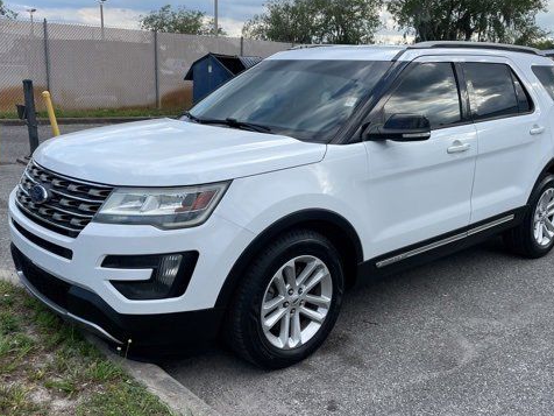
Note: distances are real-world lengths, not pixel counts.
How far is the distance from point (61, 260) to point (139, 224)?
0.51m

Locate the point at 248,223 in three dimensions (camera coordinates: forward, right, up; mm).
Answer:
(3050, -141, -76)

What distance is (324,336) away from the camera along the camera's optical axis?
3.64 m

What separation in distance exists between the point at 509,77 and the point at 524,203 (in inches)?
41.7

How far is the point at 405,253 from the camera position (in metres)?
3.97

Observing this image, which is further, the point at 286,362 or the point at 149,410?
the point at 286,362

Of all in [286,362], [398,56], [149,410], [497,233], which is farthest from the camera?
[497,233]

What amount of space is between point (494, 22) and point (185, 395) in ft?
137

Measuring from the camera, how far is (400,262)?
397 centimetres

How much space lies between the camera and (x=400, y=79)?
3.94m

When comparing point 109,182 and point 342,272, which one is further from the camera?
point 342,272

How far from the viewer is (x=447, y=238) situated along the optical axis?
4277 mm

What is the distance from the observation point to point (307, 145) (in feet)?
11.4

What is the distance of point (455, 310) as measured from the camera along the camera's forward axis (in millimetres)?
4342

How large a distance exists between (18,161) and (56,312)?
6848 mm

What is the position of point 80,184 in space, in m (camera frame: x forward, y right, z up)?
(3.11, -0.99, 0.12)

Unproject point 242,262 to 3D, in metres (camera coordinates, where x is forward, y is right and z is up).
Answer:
(3.07, -0.17, -0.28)

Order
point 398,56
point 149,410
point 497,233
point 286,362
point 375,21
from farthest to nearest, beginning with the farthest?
point 375,21, point 497,233, point 398,56, point 286,362, point 149,410

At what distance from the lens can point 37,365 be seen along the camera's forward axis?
320cm

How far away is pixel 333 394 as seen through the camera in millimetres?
3240

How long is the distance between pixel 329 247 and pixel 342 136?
0.66m

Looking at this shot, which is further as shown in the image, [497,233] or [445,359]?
[497,233]
